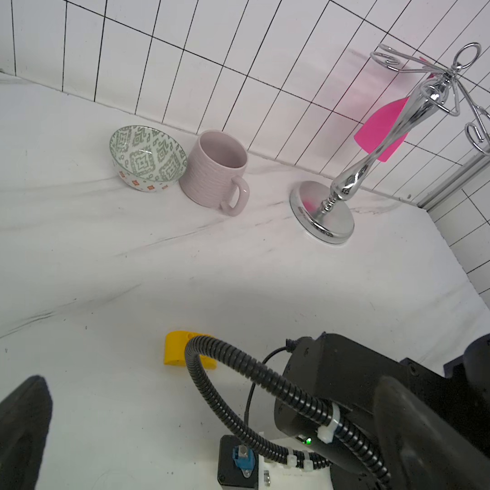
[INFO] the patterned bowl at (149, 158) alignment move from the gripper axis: Left: 4.0 inches; down: 2.0 inches
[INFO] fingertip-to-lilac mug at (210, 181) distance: 15.6 inches
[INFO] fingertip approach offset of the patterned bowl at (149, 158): 16.4 inches
